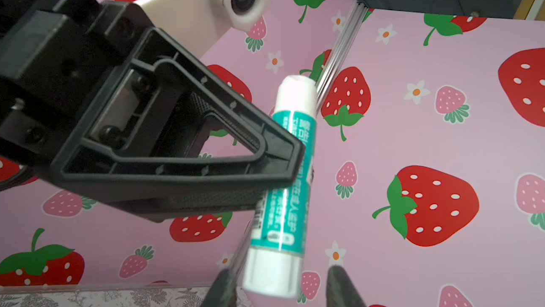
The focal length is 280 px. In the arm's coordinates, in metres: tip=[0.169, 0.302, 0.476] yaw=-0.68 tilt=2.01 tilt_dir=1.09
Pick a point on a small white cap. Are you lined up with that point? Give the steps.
Small white cap: pixel (271, 277)
Spot straight below the gripper: (280, 287)
Error right in the picture ≈ -0.006 m
Error up in the picture ≈ -0.007 m, ignoring height (the point only appears above the landing spot because of the viewpoint)
Picture right, in the arm's axes = (cos(yaw), sin(yaw)) = (cos(-0.68), sin(-0.68)) = (0.778, -0.629)
Picture up, in the arm's axes = (-sin(yaw), cos(yaw)) = (0.629, 0.778)
Move = error right × picture right + error up × picture up = -0.006 × (0.778, -0.629) + (-0.007) × (0.629, 0.778) = (-0.009, -0.002) m
New position = tip + move = (0.169, 0.302) + (-0.009, -0.002) = (0.160, 0.300) m
Distance to move = √((-0.009)² + (-0.002)²) = 0.009 m
Lined up (within 0.02 m)? 0.009 < 0.02, so yes
